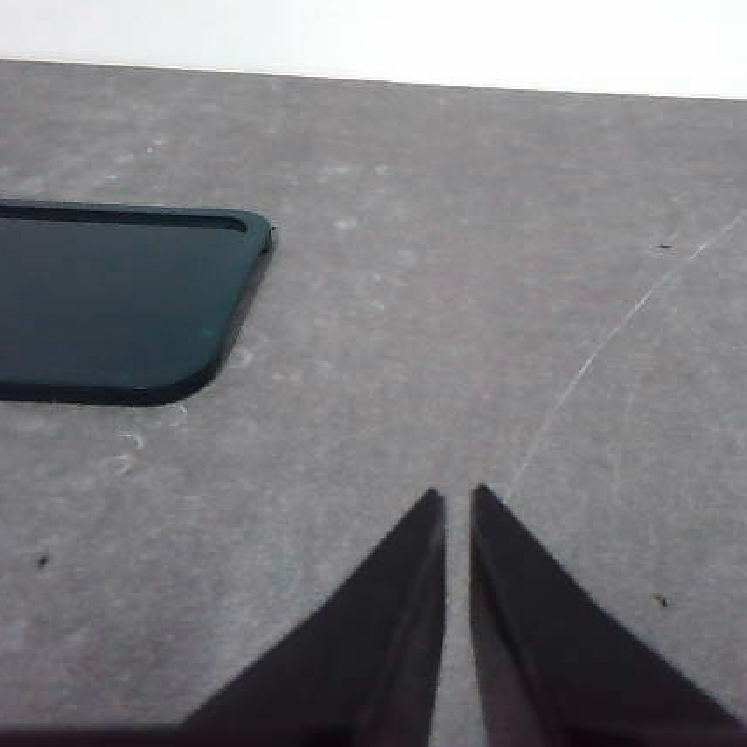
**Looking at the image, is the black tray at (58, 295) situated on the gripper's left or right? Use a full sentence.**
The black tray at (58, 295) is positioned to the gripper's left.

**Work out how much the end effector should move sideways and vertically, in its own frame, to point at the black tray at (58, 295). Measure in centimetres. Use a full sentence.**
The gripper should go 18.2 cm to the left and 4.7 cm down.

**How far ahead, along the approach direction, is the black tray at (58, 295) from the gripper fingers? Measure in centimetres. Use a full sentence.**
For the fingertips to be even with the black tray at (58, 295), the arm must advance 24.1 cm.

